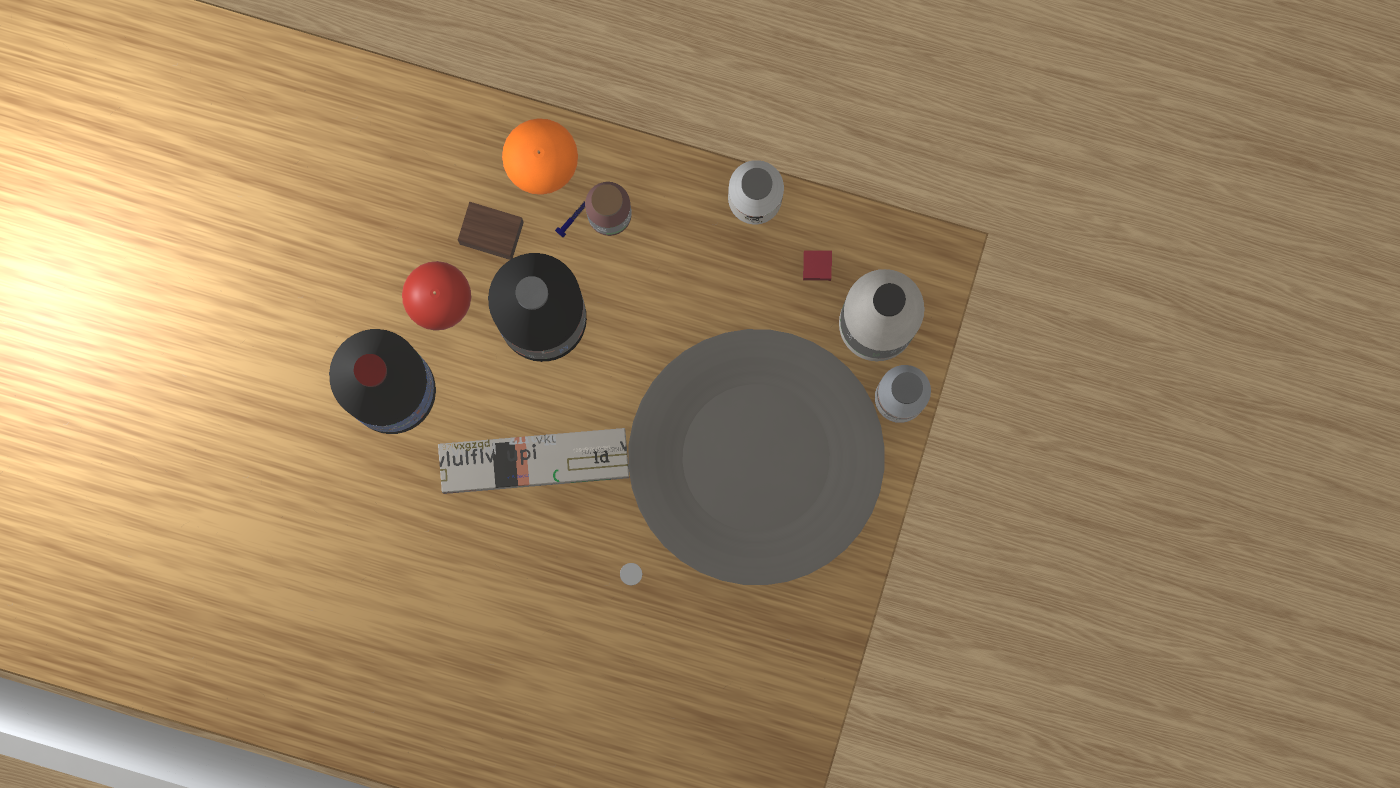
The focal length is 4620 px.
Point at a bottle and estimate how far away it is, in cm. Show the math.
Location: (382, 381)
Edge pixels: (350, 414), (414, 350)
Size in the image = √((414 - 350)² + (414 - 350)²) = 91 px
Real size ≈ 8.5 cm
Depth = focal length · real size / size in the image = 4620 · 8.5 / 91 = 431.5 cm
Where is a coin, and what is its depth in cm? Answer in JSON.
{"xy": [631, 574], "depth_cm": 458.8}
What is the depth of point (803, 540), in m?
4.581
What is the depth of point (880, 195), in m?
5.484
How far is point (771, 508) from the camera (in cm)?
459.0
